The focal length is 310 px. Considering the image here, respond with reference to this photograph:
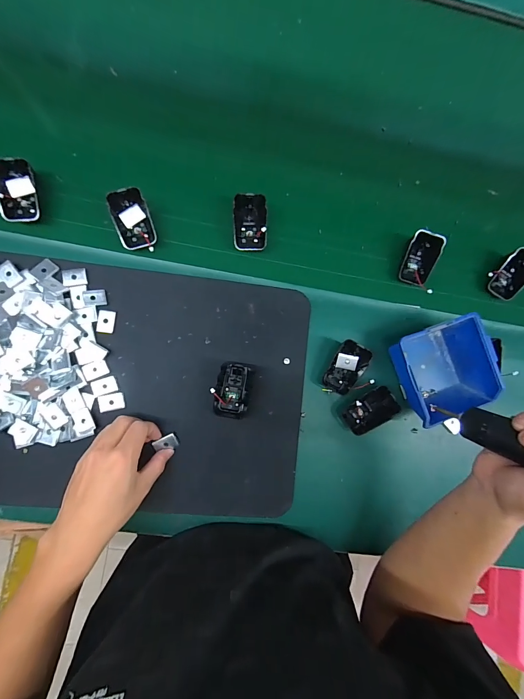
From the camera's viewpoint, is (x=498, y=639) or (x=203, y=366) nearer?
(x=203, y=366)

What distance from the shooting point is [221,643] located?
0.231 meters

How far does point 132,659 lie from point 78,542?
10.9cm

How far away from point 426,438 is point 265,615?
314 mm

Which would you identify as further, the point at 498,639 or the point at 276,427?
the point at 498,639

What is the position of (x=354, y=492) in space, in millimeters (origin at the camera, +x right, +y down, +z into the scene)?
(129, 199, 434)

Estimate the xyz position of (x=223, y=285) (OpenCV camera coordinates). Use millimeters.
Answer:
(-51, -85, 411)

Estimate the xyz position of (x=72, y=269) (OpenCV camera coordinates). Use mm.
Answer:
(-239, -101, 394)

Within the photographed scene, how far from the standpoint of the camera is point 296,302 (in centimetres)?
42.4

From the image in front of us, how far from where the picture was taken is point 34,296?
0.377 meters

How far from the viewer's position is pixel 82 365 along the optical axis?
385 mm

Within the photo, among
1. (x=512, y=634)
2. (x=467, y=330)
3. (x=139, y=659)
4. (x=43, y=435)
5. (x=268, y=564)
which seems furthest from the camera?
(x=512, y=634)

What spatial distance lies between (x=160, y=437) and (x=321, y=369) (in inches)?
8.90

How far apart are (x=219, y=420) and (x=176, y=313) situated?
0.151 metres

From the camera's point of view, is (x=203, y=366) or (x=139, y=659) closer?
(x=139, y=659)

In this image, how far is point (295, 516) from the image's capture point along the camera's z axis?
405 millimetres

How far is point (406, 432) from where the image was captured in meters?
0.442

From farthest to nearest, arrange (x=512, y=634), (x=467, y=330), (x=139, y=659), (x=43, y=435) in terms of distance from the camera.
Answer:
(x=512, y=634) → (x=467, y=330) → (x=43, y=435) → (x=139, y=659)

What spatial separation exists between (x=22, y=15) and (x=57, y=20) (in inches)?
3.19

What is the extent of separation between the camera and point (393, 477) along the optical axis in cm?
44.2

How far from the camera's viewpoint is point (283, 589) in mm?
288

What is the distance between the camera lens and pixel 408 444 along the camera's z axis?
447 millimetres

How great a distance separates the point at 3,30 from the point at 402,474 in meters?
1.294
